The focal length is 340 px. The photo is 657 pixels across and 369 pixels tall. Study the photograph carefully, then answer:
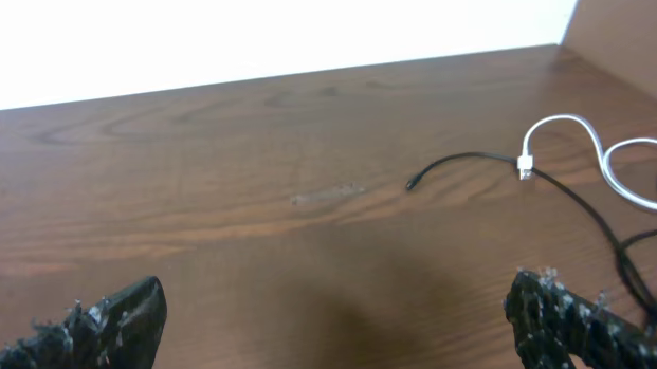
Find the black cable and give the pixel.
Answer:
[469,154]

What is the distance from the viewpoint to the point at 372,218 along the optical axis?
35.3 centimetres

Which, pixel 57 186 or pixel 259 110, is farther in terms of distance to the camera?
pixel 259 110

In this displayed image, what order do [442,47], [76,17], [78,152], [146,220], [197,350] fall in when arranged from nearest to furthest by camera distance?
1. [197,350]
2. [146,220]
3. [78,152]
4. [76,17]
5. [442,47]

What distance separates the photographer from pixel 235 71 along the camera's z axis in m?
0.58

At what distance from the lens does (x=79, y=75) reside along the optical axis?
0.54 metres

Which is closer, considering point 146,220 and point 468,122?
point 146,220

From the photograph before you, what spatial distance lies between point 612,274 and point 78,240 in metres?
0.51

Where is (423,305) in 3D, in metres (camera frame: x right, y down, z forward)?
(0.078, 0.099, 0.282)

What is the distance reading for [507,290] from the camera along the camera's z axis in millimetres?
288

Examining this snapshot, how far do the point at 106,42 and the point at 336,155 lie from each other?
1.322 feet

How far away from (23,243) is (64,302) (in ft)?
0.34

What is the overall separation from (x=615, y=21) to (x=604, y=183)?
0.34m

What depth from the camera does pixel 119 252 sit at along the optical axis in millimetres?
335

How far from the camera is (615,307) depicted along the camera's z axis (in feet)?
0.90

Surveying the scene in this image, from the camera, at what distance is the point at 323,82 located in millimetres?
570

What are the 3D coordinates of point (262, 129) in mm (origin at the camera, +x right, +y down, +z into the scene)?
(-92, -77, 480)

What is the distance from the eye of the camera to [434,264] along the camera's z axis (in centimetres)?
31.0
